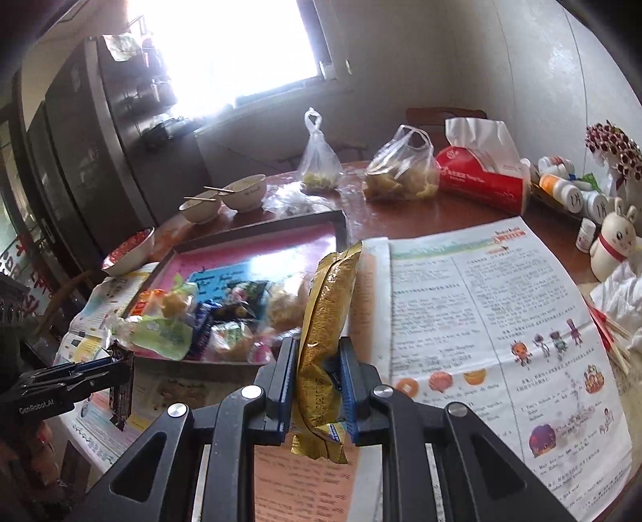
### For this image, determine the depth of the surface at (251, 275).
30.4 cm from the camera.

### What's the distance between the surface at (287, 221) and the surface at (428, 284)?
20.9 cm or so.

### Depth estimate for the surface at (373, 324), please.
Somewhere near 21.9 cm.

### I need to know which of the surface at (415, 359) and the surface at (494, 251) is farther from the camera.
The surface at (494, 251) is farther.

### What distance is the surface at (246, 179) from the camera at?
Its depth is about 56.1 cm.

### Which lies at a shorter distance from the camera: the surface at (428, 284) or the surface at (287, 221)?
The surface at (428, 284), it seems.

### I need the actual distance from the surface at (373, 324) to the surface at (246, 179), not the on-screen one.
Looks like 50.6 cm.

